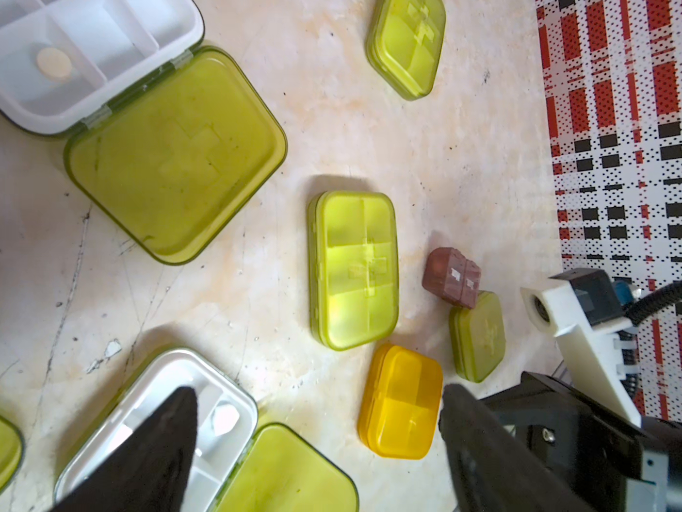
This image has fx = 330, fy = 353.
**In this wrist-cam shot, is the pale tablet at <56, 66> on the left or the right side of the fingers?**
Left, I think.

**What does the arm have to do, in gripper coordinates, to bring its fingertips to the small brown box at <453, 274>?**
The gripper should go 12.0 cm right, 8.2 cm down and 17.1 cm forward.

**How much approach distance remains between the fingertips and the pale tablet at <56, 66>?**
About 7.8 cm.

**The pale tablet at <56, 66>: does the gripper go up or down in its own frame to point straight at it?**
To aim directly at the pale tablet at <56, 66>, the end effector must shift, in its own frame, up.

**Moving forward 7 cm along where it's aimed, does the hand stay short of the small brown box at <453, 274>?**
yes

